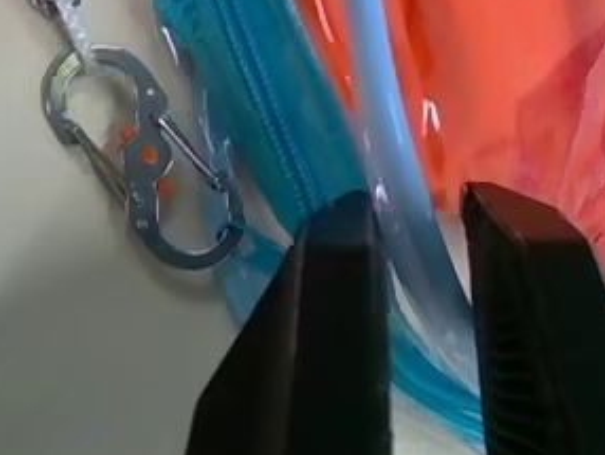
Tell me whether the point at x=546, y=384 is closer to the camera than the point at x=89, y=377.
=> yep
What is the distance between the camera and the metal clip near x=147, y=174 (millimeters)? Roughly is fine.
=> about 116 mm
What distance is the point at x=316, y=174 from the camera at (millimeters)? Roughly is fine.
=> about 109 mm
